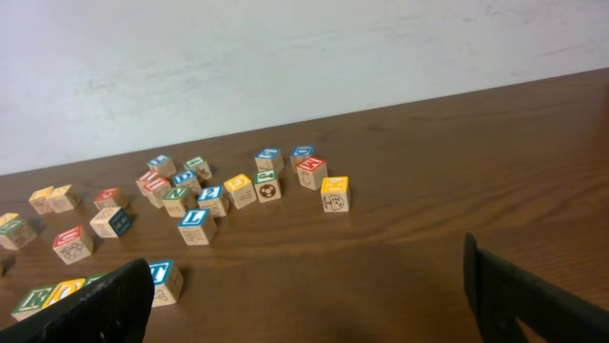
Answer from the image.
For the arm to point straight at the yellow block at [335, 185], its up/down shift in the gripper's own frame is 96 mm down.
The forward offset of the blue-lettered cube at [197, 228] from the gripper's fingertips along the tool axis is 217 mm.
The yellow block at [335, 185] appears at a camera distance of 362 mm.
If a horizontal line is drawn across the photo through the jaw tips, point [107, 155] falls above it.
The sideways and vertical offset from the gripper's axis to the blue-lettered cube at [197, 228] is 119 mm left and 133 mm down.
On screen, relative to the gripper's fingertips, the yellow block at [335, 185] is higher.
